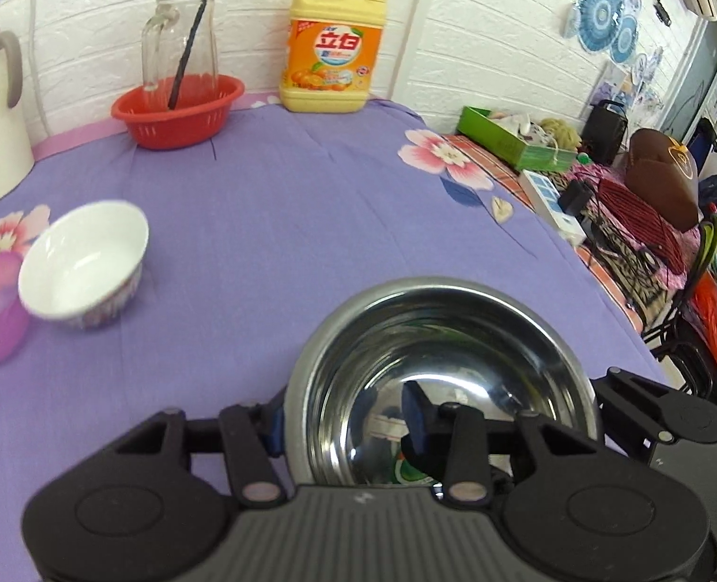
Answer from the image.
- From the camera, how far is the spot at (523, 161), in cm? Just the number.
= 67.1
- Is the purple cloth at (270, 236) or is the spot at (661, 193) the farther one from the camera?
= spot at (661, 193)
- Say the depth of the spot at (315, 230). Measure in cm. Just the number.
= 31.3
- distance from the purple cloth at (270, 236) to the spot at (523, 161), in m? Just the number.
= 0.618
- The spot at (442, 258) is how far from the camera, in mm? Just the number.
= 319
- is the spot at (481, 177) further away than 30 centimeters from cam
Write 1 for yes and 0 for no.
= 1
